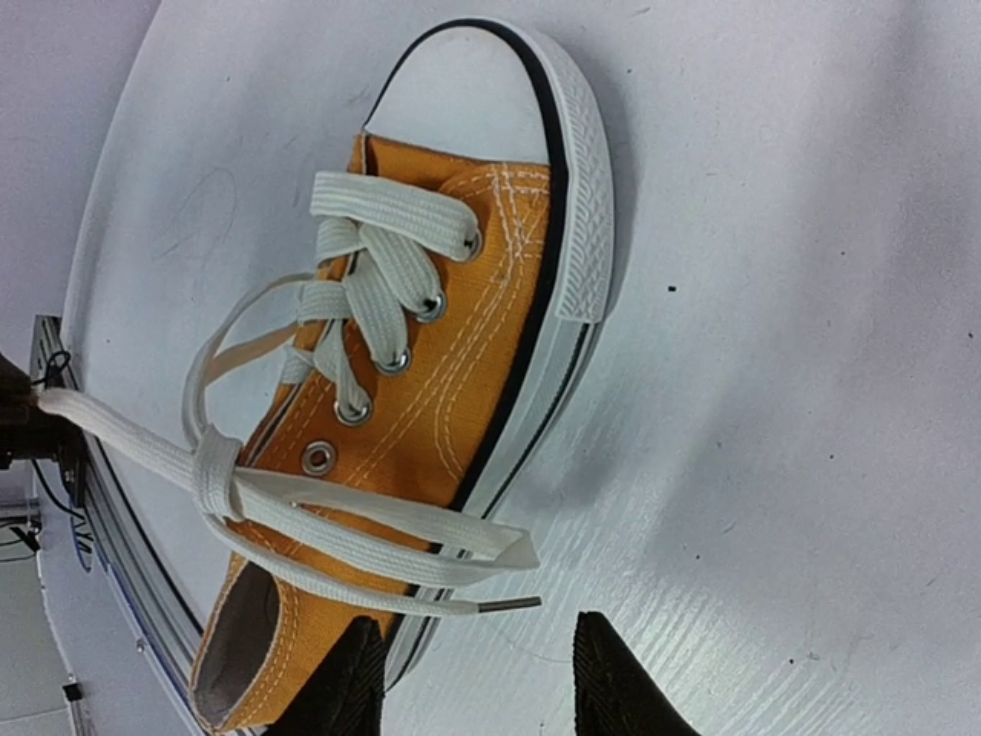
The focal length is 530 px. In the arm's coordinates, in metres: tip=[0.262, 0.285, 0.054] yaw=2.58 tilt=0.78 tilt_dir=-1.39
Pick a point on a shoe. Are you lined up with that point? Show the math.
Shoe: at (454, 298)
Spot straight below the gripper: (601, 560)
Error right in the image ≈ -0.022 m
Error up in the image ≈ 0.071 m
Image right, in the arm's axes = (cos(yaw), sin(yaw)) = (cos(2.58), sin(2.58)) = (-0.846, 0.533)
Image up, in the arm's axes = (-sin(yaw), cos(yaw)) = (-0.533, -0.846)
Move = error right × image right + error up × image up = -0.022 × (-0.846, 0.533) + 0.071 × (-0.533, -0.846) = (-0.019, -0.072) m
Target = tip + move = (0.262, 0.285) + (-0.019, -0.072) = (0.243, 0.213) m
Distance to move = √((-0.019)² + (-0.072)²) = 0.074 m
Lined up (within 0.02 m)? 0.074 ≥ 0.02, so no
